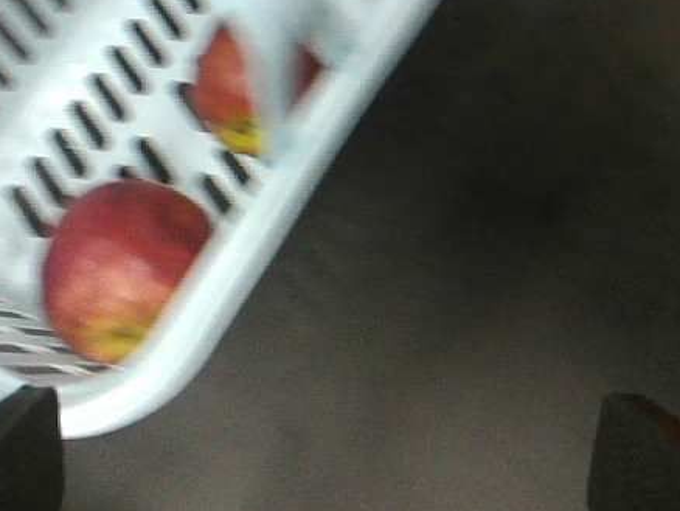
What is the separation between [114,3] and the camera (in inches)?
15.87

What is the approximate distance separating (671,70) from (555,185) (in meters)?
0.095

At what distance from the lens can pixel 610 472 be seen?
0.327 ft

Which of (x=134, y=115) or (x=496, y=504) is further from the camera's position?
(x=134, y=115)

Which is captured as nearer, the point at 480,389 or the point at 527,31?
the point at 480,389

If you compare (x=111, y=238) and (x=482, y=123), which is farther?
(x=482, y=123)

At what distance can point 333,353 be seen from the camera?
0.386 meters

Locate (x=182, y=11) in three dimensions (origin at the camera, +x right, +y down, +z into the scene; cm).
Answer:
(-8.5, -13.2, 41.8)

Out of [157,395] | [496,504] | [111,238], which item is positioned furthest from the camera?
[496,504]

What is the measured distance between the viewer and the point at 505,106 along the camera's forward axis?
418mm

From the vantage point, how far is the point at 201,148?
40.6 centimetres

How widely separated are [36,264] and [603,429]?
13.19 inches

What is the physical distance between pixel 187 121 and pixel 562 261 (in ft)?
0.690

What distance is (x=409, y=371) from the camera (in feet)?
1.262

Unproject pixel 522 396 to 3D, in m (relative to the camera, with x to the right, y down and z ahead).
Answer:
(0.091, 0.070, 0.384)

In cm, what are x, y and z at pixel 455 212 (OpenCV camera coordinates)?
(6.1, -2.3, 40.3)

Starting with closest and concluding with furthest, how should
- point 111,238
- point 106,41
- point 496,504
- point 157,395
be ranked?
point 157,395
point 111,238
point 496,504
point 106,41

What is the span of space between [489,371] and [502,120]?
0.444 ft

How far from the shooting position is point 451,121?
1.361ft

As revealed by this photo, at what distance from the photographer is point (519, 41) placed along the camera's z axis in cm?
42.7

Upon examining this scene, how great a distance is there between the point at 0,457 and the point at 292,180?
0.167 meters

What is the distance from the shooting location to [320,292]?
1.287ft

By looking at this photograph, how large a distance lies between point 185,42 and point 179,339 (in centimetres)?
22.7
